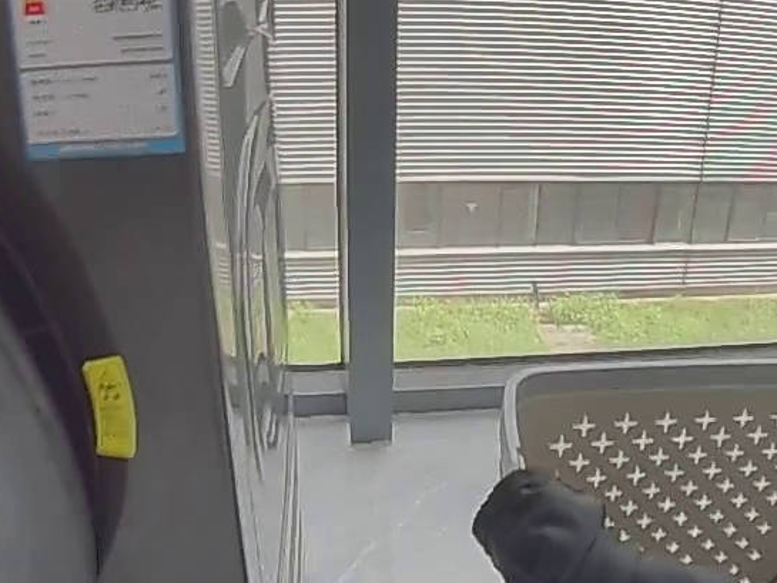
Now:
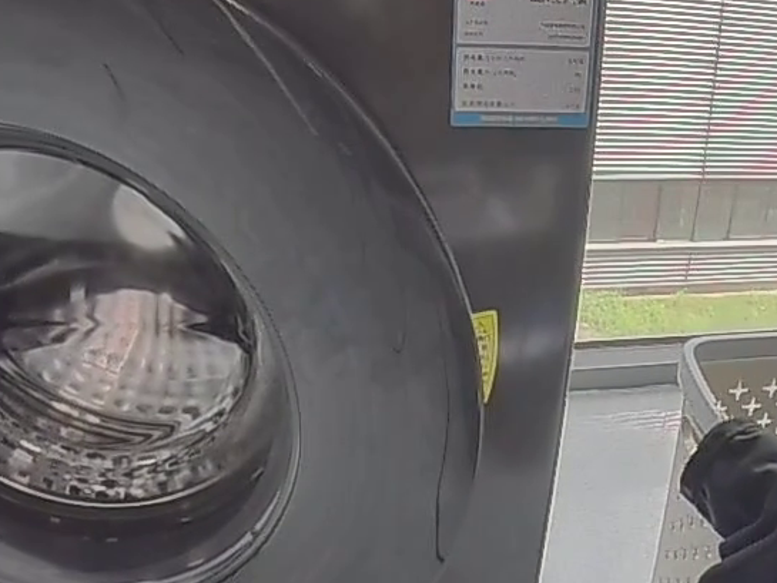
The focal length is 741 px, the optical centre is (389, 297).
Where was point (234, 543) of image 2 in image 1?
out of view
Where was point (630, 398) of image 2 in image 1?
hidden
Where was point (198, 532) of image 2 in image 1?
out of view
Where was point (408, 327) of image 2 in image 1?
out of view
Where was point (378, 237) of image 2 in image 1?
out of view
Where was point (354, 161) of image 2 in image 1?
out of view
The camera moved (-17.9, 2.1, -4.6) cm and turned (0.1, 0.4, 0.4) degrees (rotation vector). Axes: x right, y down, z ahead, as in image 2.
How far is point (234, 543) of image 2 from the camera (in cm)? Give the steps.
Same point in image 1: out of view, so can't triangulate
Estimated depth ~ 41.9 cm
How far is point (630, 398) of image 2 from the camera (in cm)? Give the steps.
Same point in image 1: hidden, so can't triangulate
Estimated depth ~ 124.7 cm
